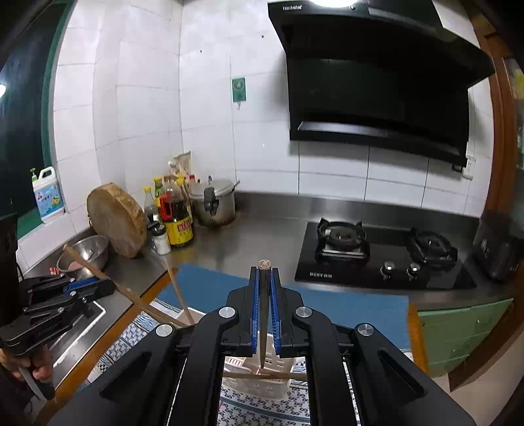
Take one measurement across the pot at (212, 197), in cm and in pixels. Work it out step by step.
Real span ≈ 22.5 cm
Edge pixels: (209, 227), (215, 180)
Span in pixels = √((215 - 209)² + (227 - 180)²) = 47 px
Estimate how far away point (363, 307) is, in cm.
41.7
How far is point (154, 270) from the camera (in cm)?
64.6
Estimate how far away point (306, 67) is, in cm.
63.2
